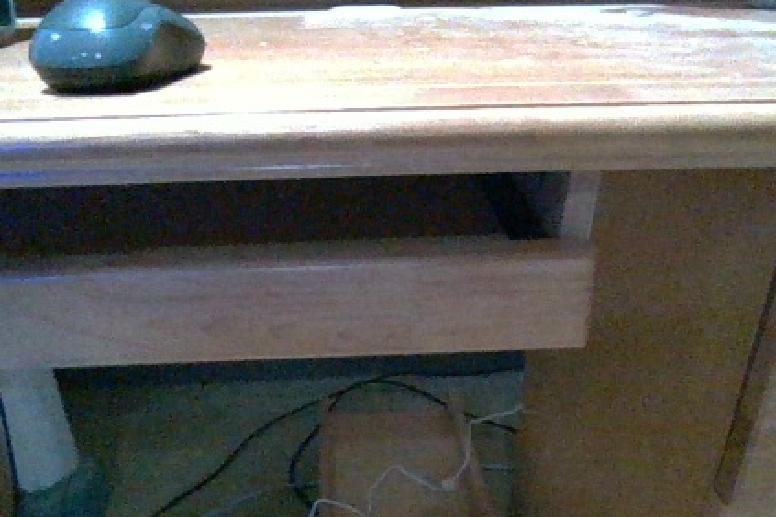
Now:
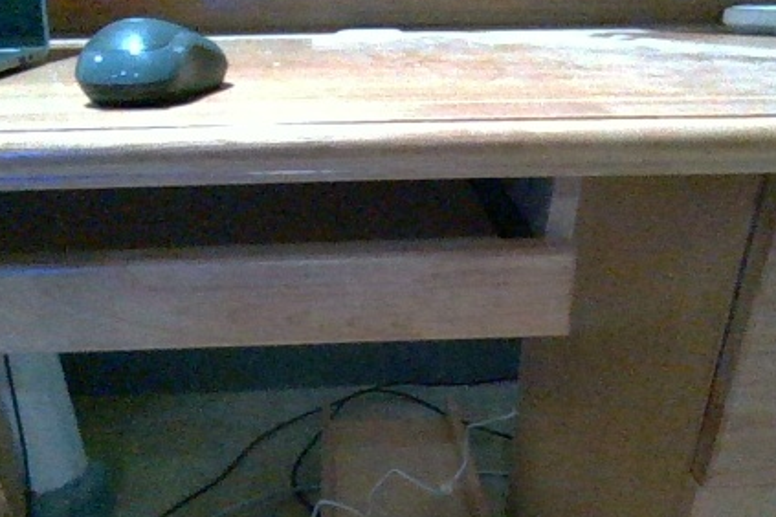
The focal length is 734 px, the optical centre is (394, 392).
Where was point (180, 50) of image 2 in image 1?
[148, 28]
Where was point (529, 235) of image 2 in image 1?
[541, 236]
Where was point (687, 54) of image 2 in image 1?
[710, 30]
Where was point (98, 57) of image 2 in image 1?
[54, 36]
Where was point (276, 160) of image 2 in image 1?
[255, 153]
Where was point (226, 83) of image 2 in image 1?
[203, 65]
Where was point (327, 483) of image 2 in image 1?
[325, 479]
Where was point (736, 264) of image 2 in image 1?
[770, 266]
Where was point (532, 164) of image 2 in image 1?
[546, 156]
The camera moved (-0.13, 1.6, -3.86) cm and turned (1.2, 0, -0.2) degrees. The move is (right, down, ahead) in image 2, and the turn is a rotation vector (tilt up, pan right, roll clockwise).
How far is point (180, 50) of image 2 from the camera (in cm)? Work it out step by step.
Match in image 1: (148, 28)
Lens distortion: small
Corrected for the turn = (148, 28) rotated by (-1.2, 0, 0.2) degrees = (152, 46)
Disparity in x = 152 - 180 = -28 px
Pixels from centre = 152 - 394 = -242 px
Depth = (focal length * move right - pixels from centre * move ahead) / disparity = (734 * (-0.13) - (-242) * (-3.86)) / (-28) = (-95.42 - 934.12) / (-28) = -1029.54 / (-28) = 36.8 cm
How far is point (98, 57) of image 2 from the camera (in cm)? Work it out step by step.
Match in image 1: (54, 36)
Lens distortion: small
Corrected for the turn = (54, 36) rotated by (-1.2, 0, 0.2) degrees = (59, 54)
Disparity in x = 59 - 98 = -39 px
Pixels from centre = 59 - 394 = -335 px
Depth = (focal length * move right - pixels from centre * move ahead) / disparity = (734 * (-0.13) - (-335) * (-3.86)) / (-39) = (-95.42 - 1293.1) / (-39) = -1388.52 / (-39) = 35.6 cm
